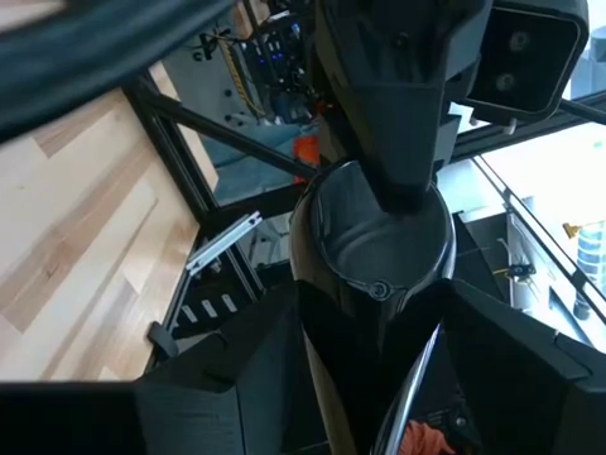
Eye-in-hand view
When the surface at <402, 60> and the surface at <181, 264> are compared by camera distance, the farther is the surface at <181, 264>.
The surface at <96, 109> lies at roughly 53.5 cm from the camera.
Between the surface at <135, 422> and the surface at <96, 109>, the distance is 57.9 cm.
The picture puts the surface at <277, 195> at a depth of 70.7 cm.
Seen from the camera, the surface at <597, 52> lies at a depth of 248.3 cm.
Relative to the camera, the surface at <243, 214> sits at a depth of 71.9 cm.
